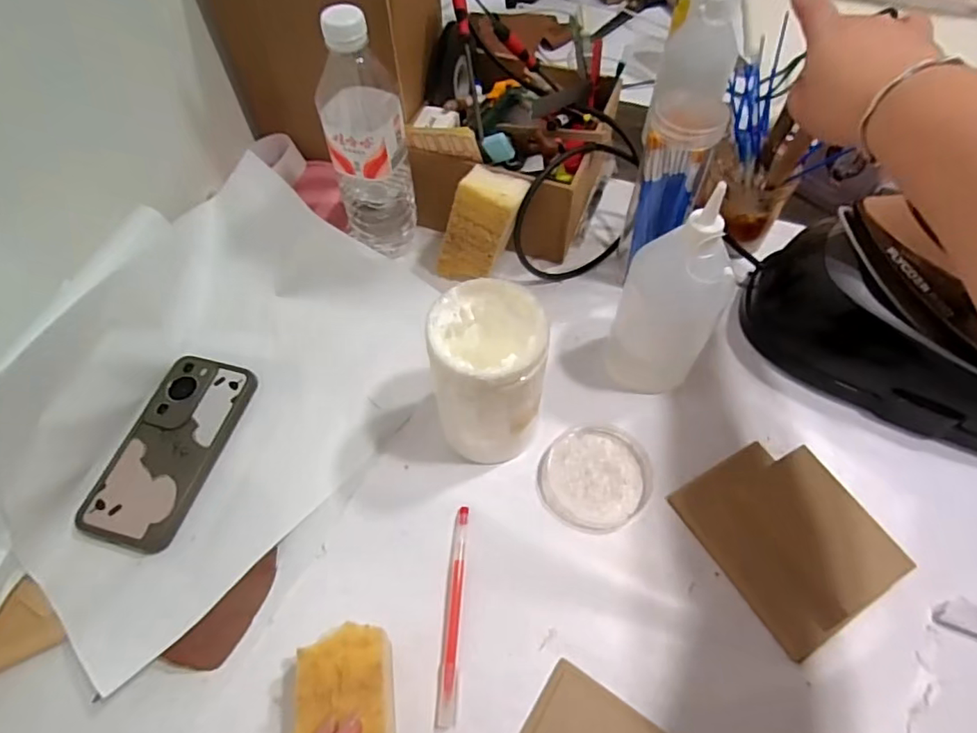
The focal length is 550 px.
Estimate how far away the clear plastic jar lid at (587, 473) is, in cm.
45.0
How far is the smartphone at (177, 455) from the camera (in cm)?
46.6
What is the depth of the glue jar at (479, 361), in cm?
41.9
